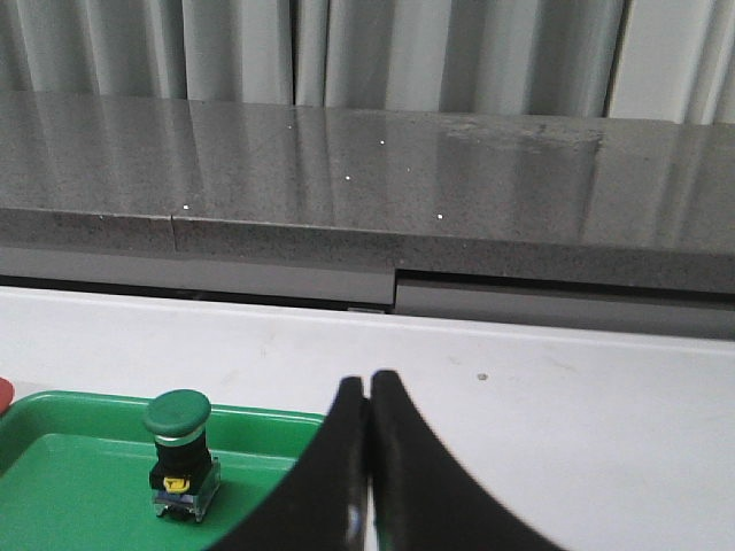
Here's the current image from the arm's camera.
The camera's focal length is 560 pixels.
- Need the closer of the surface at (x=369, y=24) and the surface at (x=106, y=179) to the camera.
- The surface at (x=106, y=179).
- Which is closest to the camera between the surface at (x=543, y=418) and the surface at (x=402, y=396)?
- The surface at (x=402, y=396).
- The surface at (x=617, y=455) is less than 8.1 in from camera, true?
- No.
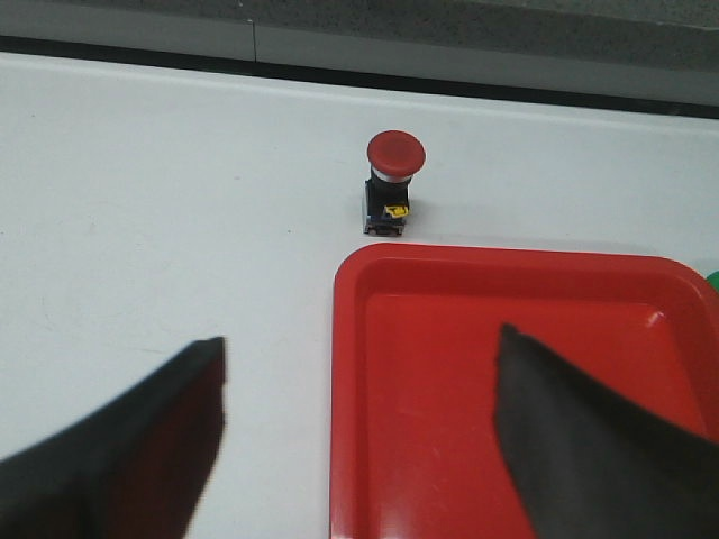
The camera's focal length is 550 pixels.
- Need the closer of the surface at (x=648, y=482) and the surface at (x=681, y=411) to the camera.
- The surface at (x=648, y=482).
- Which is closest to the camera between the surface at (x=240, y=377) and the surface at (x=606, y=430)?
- The surface at (x=606, y=430).
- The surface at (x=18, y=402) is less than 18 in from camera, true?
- Yes.
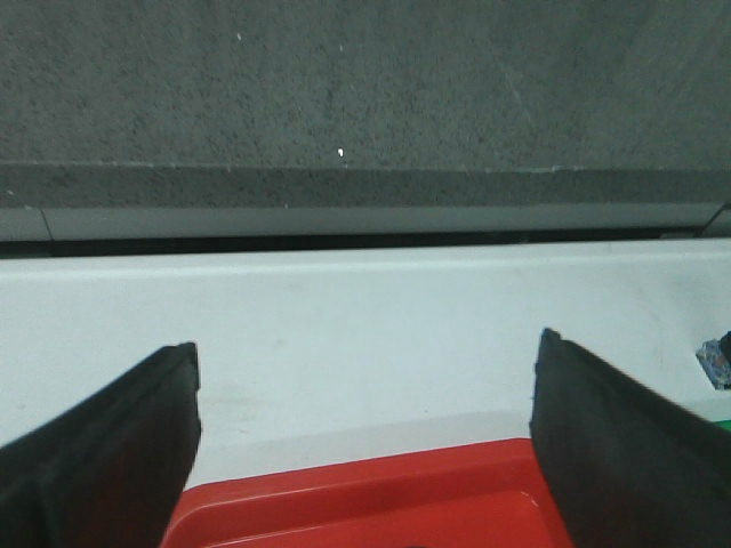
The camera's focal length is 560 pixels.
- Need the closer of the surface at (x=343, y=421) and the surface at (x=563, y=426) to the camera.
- The surface at (x=563, y=426).
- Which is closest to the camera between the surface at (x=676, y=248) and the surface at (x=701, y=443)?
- The surface at (x=701, y=443).
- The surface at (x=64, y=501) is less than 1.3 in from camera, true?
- No.
